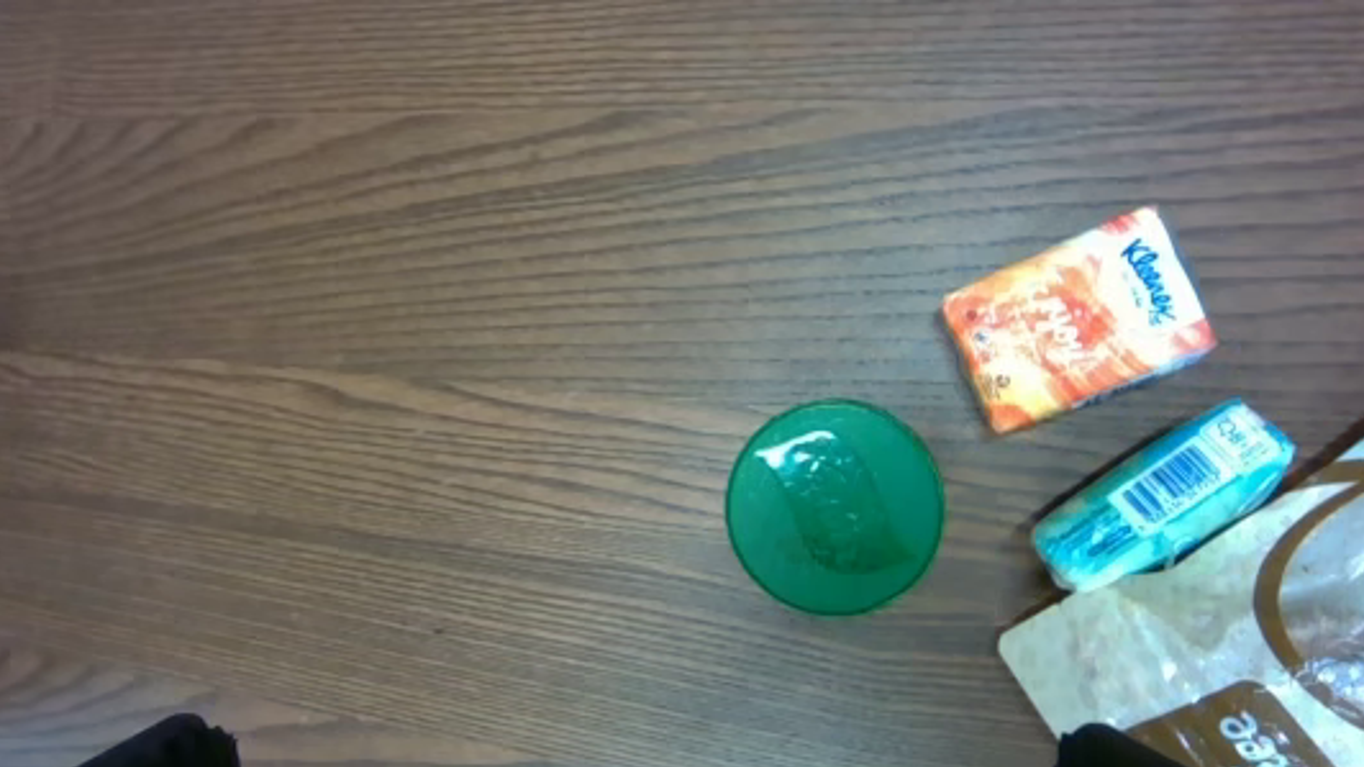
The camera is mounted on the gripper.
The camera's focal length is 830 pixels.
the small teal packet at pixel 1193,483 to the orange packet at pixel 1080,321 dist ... 6 cm.
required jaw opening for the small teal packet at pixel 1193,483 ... 3 cm.
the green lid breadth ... 6 cm.
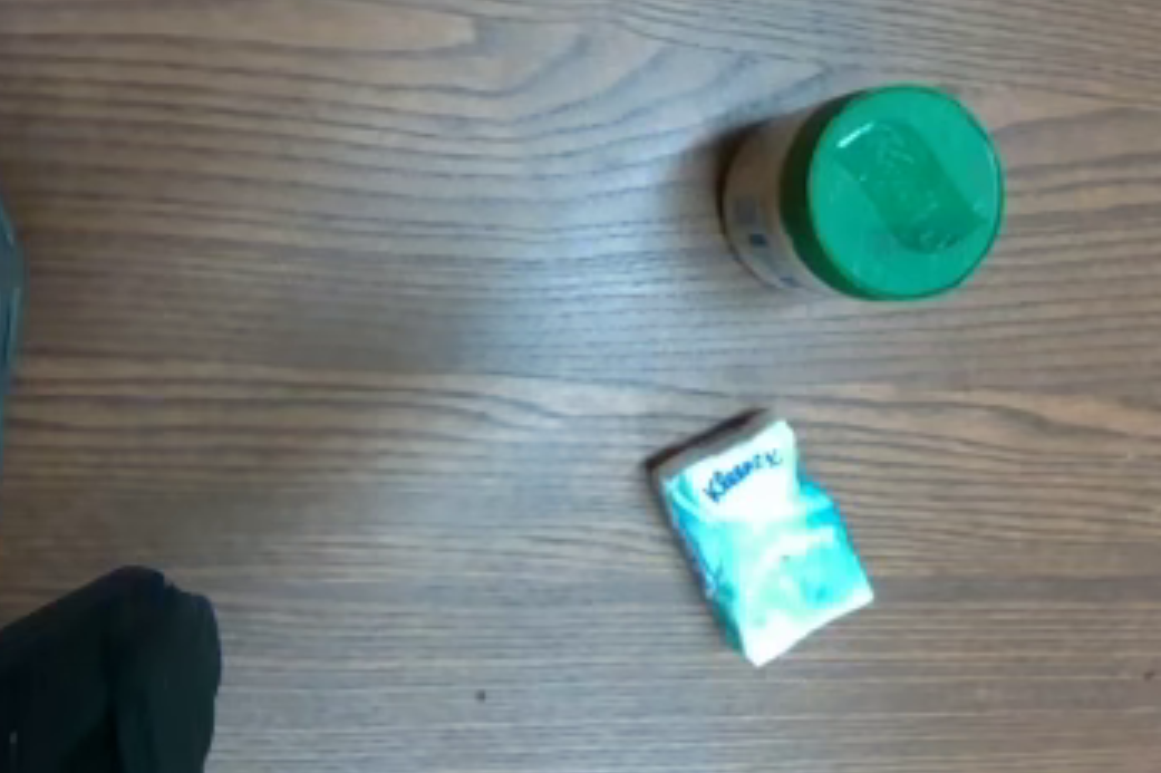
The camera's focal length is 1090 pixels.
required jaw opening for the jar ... 6 cm.
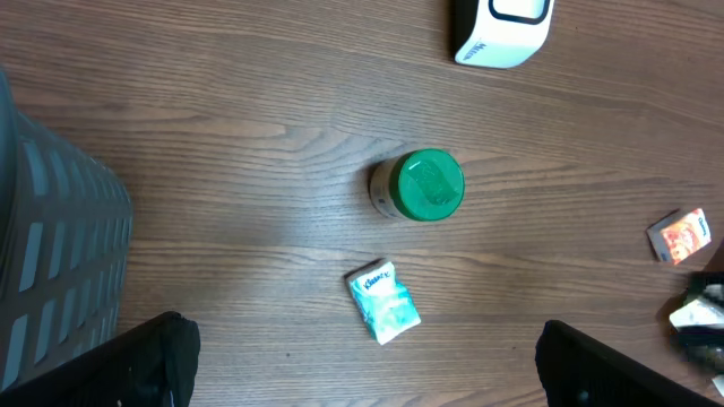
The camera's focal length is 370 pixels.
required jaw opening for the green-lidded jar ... 6 cm.
